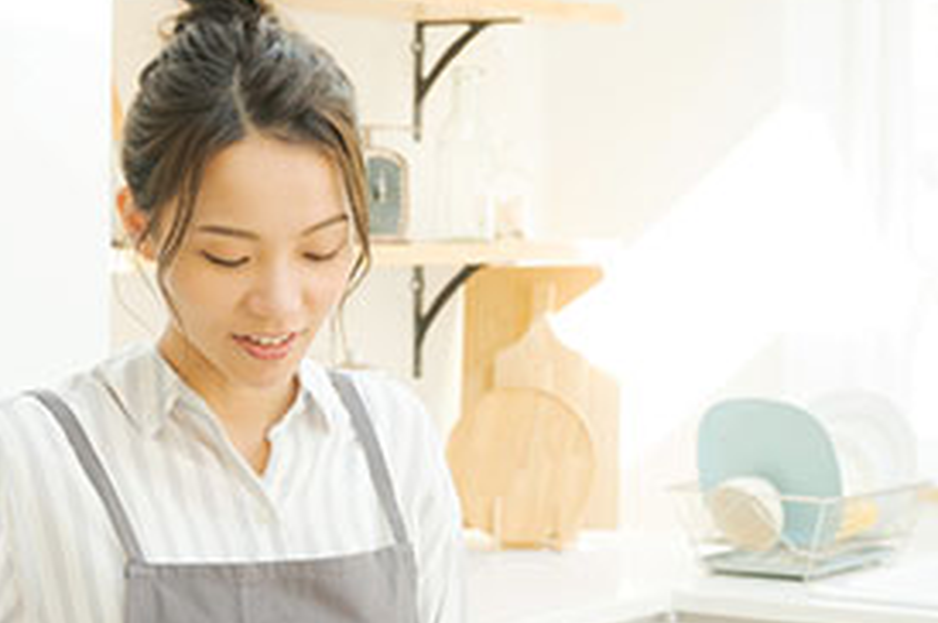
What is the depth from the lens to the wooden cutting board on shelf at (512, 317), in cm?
436.3
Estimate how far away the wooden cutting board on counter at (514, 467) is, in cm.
425.8
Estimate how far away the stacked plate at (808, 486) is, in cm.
397.5
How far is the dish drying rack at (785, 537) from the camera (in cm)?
394.1
